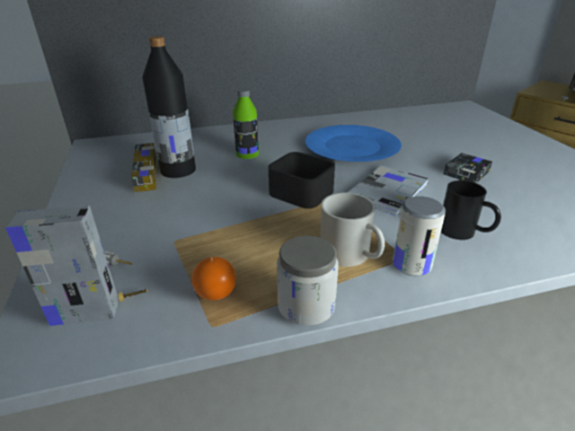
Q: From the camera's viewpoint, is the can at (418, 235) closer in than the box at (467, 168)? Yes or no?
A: Yes.
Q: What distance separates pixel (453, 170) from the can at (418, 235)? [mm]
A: 413 mm.
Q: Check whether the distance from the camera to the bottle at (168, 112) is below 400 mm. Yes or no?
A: No.
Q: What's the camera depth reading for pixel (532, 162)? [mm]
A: 1062 mm.
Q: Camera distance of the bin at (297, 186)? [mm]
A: 861 mm.
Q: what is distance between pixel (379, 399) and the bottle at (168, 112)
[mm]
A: 1030 mm.
